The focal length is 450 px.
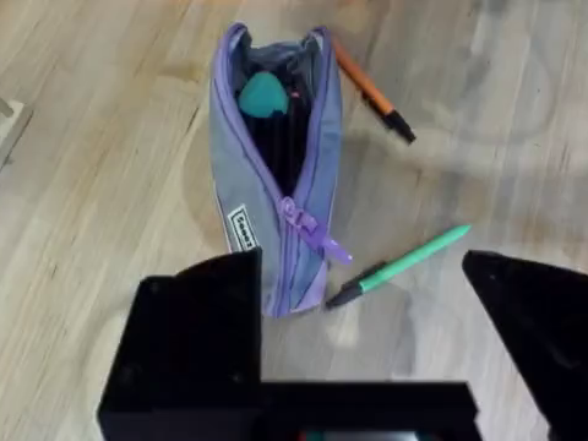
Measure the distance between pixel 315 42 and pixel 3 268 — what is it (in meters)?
0.31

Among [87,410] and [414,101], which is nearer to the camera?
[87,410]

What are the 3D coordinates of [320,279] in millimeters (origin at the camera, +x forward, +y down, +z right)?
(356, 47, 21)

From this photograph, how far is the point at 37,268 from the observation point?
13.79 inches

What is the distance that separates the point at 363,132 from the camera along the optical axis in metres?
0.42

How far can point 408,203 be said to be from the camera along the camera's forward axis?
40.4 cm

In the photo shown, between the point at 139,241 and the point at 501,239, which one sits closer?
the point at 139,241

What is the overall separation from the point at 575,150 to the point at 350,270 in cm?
24.7

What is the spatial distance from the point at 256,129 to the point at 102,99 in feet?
0.48

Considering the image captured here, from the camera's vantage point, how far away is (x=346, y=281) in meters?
0.38

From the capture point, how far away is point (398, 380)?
0.37m

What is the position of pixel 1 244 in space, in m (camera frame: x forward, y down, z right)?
(0.351, 0.020, -0.240)

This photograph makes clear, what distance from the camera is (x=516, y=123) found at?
0.44 meters

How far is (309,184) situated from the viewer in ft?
0.99

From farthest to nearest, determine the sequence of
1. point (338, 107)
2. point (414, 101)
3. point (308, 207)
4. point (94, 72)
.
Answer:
point (414, 101)
point (94, 72)
point (338, 107)
point (308, 207)

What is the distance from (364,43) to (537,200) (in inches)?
8.53

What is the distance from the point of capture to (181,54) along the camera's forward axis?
1.355 feet
